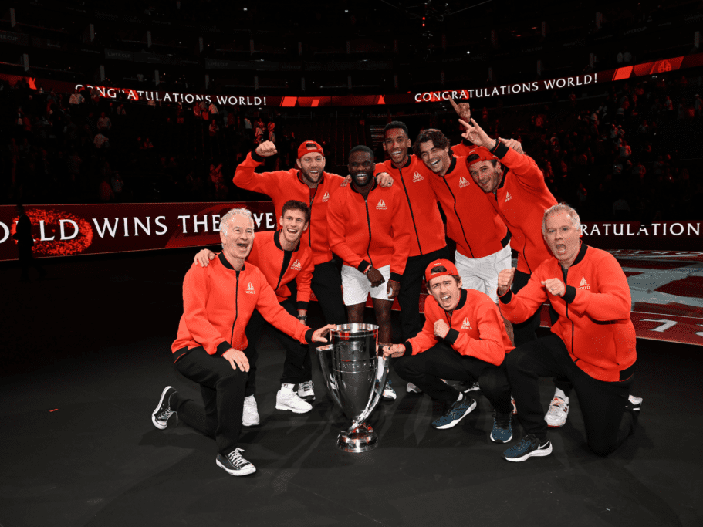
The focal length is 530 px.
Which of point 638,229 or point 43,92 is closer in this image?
point 638,229

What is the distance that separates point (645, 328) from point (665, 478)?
11.3ft

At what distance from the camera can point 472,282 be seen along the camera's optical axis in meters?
4.23

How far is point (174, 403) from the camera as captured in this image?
3489 mm

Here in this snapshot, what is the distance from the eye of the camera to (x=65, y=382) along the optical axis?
4574mm

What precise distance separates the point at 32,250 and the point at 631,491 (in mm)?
12536

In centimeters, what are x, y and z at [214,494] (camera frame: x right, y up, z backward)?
(-69, -117, -272)

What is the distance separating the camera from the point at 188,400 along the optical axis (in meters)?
3.41

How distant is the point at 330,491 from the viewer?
8.88ft

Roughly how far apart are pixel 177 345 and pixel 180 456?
655 millimetres

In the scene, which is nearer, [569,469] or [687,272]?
[569,469]

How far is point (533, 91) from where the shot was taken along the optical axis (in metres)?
28.3

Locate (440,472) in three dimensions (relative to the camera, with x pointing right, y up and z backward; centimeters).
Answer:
(48, -113, -287)

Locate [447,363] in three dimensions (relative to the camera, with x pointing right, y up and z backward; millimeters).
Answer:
(628, -653, -3464)

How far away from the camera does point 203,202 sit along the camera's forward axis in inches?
605

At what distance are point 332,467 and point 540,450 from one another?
3.85 feet

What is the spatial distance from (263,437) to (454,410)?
1.26m

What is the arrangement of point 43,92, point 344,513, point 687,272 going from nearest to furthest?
point 344,513 < point 687,272 < point 43,92

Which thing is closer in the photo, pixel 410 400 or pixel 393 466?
pixel 393 466

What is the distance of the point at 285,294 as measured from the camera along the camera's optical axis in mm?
4121

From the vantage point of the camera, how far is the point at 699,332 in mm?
5359

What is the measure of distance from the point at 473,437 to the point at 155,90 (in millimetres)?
27686

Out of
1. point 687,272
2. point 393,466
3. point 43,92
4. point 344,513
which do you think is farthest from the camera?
point 43,92
